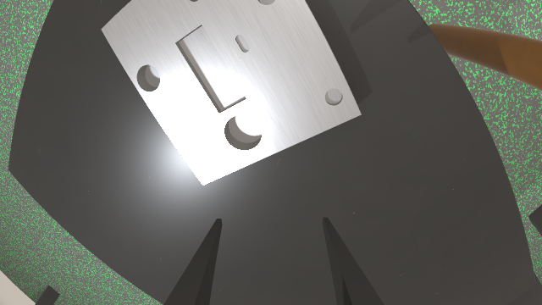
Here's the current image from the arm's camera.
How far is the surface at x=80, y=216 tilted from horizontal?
0 deg

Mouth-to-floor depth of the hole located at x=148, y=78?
16 millimetres

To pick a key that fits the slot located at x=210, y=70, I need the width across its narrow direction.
29 millimetres

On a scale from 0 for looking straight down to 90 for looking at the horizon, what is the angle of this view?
28 deg

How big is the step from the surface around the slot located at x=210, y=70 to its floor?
7 millimetres

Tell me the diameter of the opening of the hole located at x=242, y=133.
35 millimetres

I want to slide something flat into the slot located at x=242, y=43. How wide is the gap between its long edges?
7 millimetres

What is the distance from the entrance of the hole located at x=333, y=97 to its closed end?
4 millimetres

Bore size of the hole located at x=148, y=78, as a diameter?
26 millimetres

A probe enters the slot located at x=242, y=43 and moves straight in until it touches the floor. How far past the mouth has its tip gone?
3 millimetres

